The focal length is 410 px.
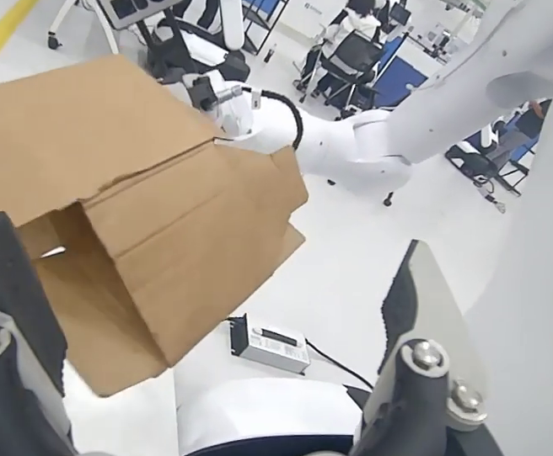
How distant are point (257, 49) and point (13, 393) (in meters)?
4.498

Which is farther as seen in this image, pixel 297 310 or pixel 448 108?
pixel 297 310

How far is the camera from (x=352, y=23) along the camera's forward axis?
3688mm

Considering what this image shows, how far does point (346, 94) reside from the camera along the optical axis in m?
4.086

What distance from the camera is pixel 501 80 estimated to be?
16.98 inches

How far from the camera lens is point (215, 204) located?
188 millimetres

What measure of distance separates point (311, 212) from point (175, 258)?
93.63 inches

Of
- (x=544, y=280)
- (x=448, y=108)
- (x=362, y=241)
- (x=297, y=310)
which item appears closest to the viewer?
(x=544, y=280)

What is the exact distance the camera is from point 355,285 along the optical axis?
2207 mm

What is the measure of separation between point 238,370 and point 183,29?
85.48 inches

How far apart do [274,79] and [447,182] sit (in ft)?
6.877

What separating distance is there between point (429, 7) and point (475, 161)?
1981 millimetres

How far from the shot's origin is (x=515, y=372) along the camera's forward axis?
0.350 metres

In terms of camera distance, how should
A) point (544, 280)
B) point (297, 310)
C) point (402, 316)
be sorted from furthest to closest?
1. point (297, 310)
2. point (544, 280)
3. point (402, 316)

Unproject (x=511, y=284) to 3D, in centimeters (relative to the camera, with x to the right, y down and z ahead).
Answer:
(19.4, 4.8, 36.4)

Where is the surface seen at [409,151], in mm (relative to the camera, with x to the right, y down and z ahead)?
(164, -95, 533)

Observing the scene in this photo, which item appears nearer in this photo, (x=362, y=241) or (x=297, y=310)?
(x=297, y=310)

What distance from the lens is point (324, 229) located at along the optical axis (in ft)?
8.078

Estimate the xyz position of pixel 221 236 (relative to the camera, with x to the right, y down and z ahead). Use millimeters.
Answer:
(-26, 4, 191)

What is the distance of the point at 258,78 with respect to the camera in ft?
12.679

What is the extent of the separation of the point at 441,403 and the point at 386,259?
2612mm

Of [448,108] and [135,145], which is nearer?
[135,145]

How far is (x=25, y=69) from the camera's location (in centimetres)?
184.6
